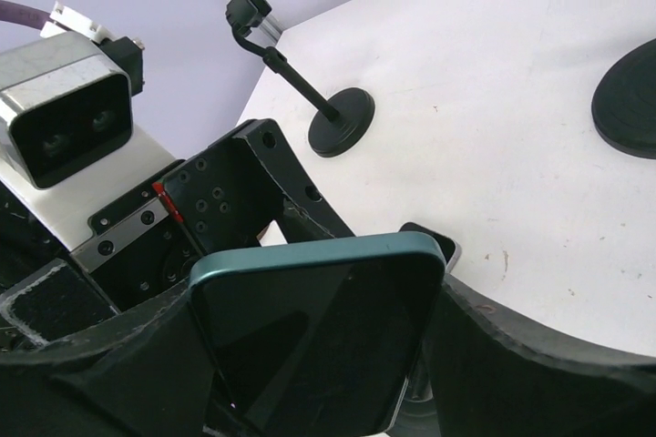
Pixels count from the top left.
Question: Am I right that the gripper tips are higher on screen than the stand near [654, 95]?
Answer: No.

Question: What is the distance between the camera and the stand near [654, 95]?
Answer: 306 millimetres.

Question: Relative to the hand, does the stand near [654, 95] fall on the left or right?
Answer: Right.

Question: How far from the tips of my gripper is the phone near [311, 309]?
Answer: 39 millimetres.

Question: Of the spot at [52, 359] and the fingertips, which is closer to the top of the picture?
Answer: The fingertips.

